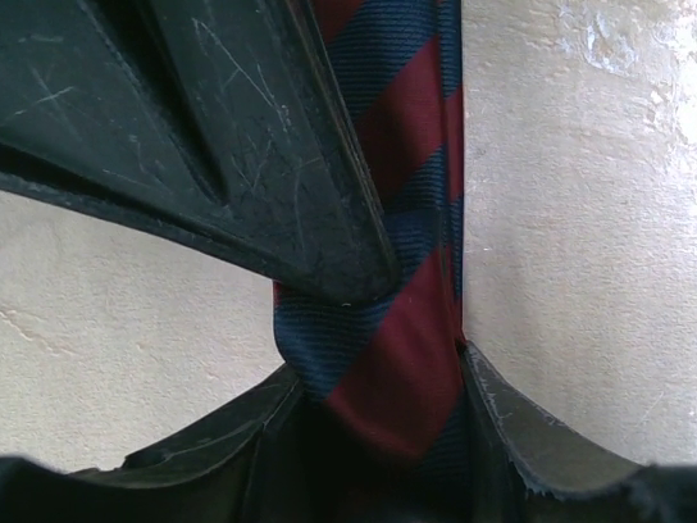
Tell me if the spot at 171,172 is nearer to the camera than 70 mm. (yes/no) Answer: No.
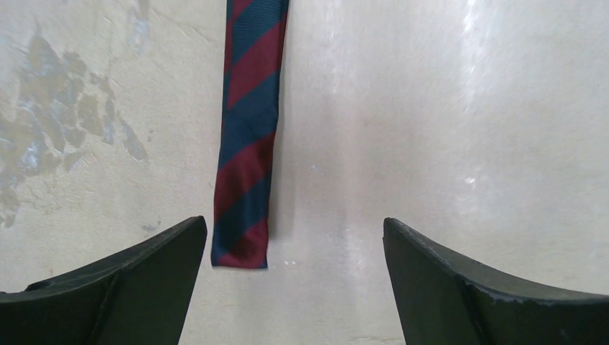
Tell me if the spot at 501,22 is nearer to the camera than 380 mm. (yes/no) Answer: Yes.
